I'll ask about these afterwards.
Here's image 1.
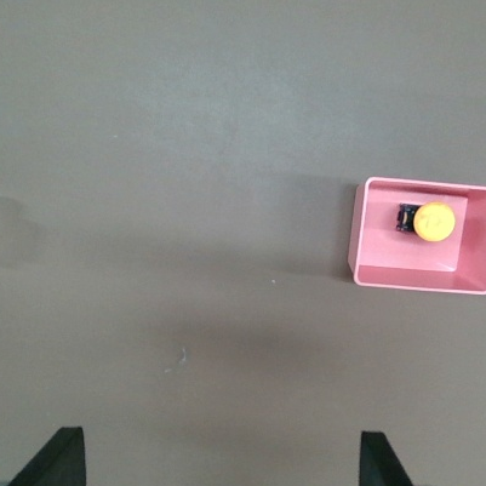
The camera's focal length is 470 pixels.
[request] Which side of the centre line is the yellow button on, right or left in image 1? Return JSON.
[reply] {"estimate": "right"}
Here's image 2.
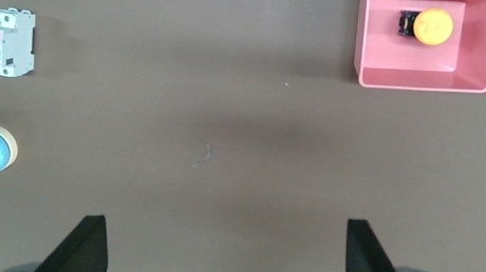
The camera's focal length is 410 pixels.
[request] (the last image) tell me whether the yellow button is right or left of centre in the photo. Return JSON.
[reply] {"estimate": "right"}
